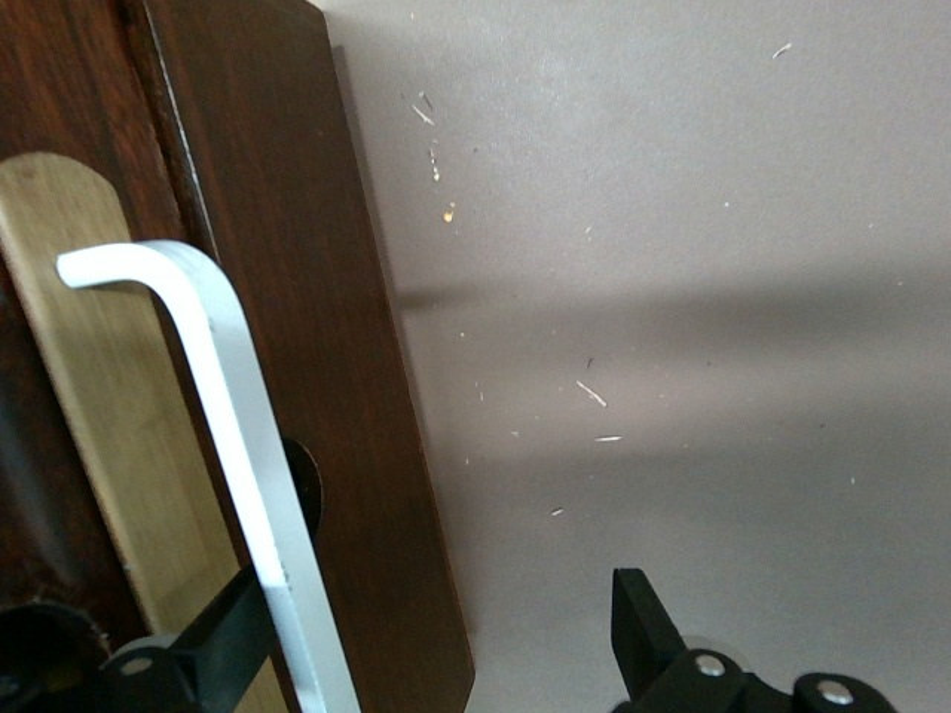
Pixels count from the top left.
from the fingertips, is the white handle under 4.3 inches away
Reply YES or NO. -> YES
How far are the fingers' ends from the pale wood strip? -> 3.7 inches
